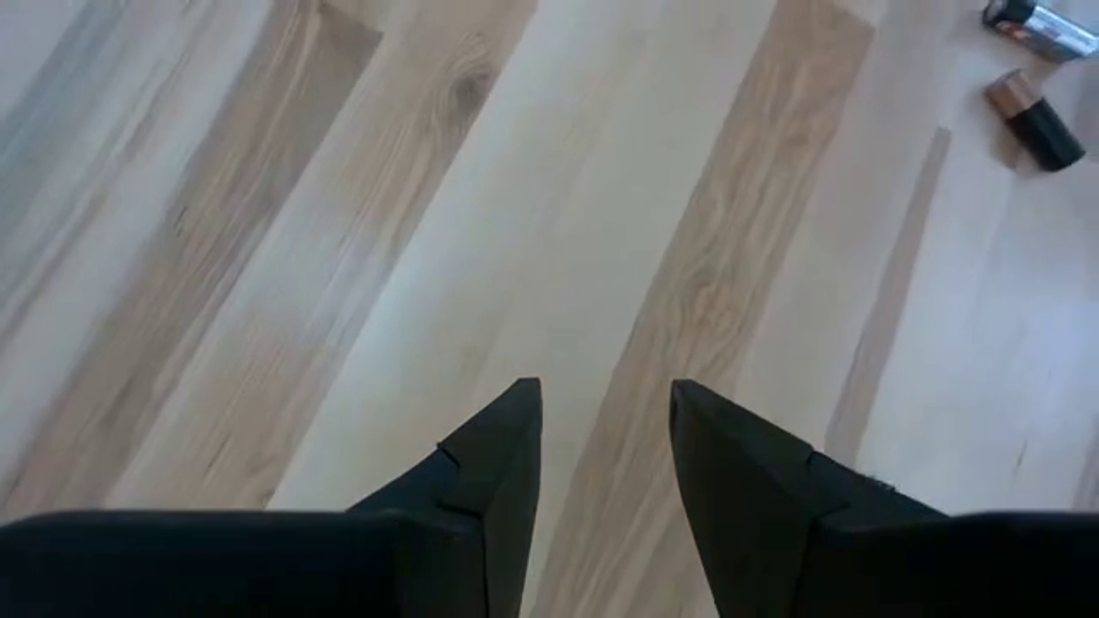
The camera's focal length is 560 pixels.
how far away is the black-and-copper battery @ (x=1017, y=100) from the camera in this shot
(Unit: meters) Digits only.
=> 0.246
